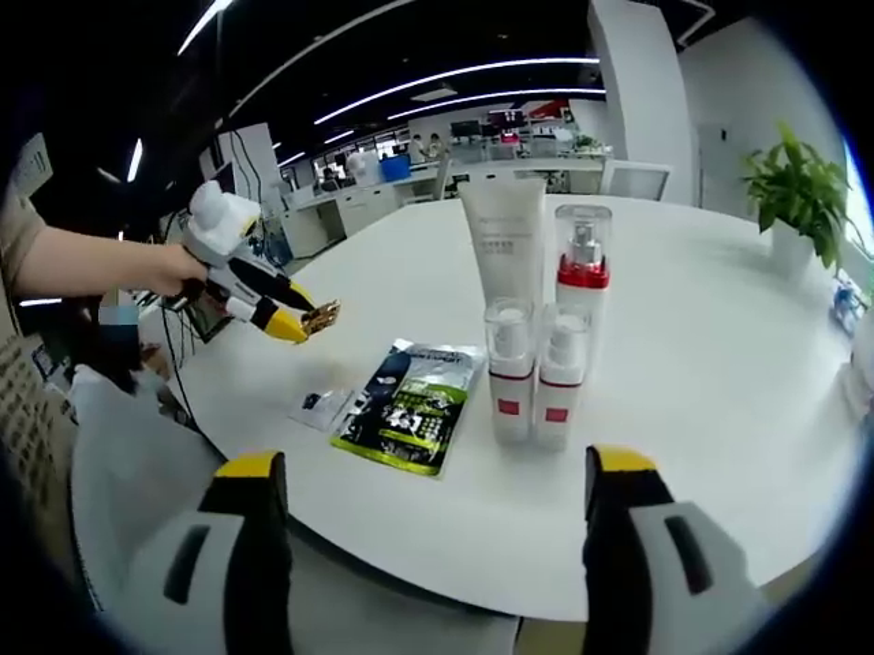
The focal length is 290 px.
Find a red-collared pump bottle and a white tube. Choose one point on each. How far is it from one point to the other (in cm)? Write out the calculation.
Red-collared pump bottle: pixel (508, 314), depth ≈ 16.4 cm
White tube: pixel (505, 210), depth ≈ 17.7 cm
Offset in the image plane ≈ 7.1 cm
Depth offset = 17.7 - 16.4 = 1.3 cm
Distance = sqrt(offset in the image plane^2 + depth offset^2) = sqrt(7.1^2 + 1.3^2) = 7.2 cm
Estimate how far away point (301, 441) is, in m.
0.259
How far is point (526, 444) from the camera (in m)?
0.213
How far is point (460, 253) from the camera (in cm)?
58.7
